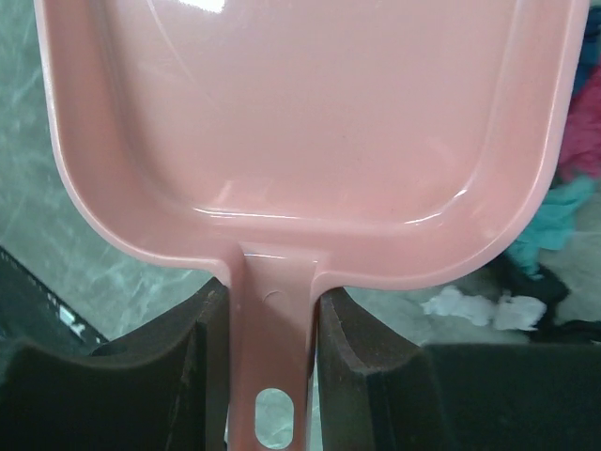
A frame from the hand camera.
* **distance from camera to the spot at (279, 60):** 12.2 centimetres.
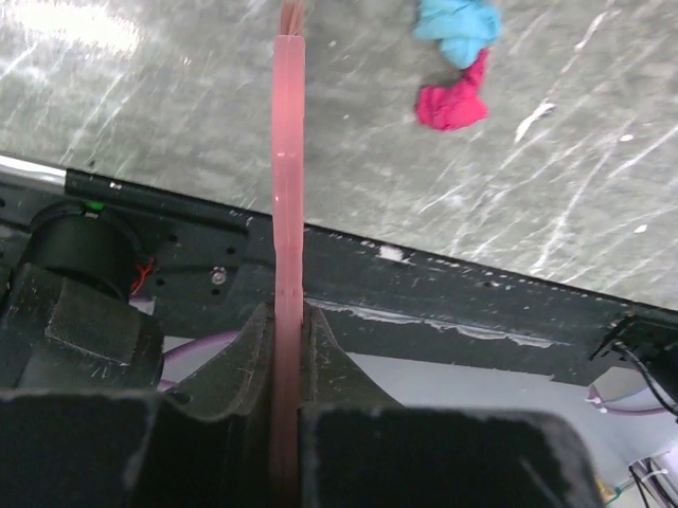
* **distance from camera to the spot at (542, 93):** 30.7 centimetres.
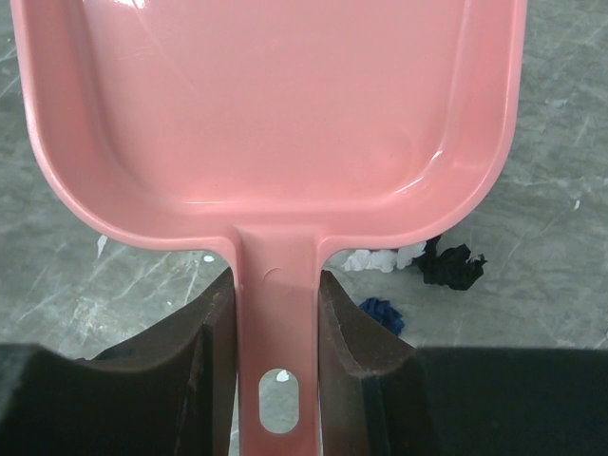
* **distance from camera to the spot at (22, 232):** 33.0 centimetres.
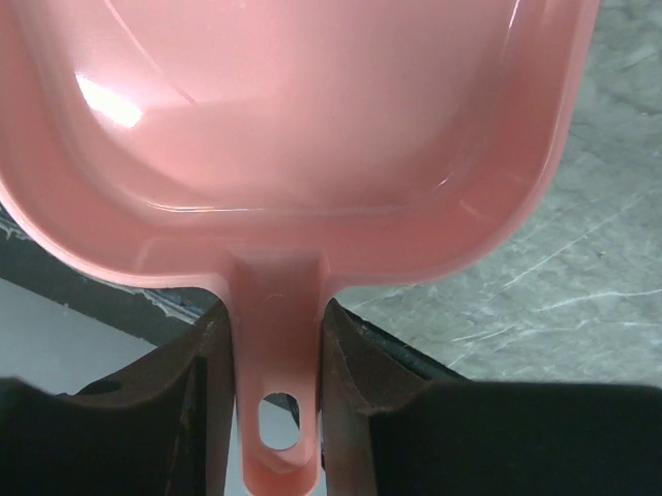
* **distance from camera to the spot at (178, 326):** 30.0 centimetres.
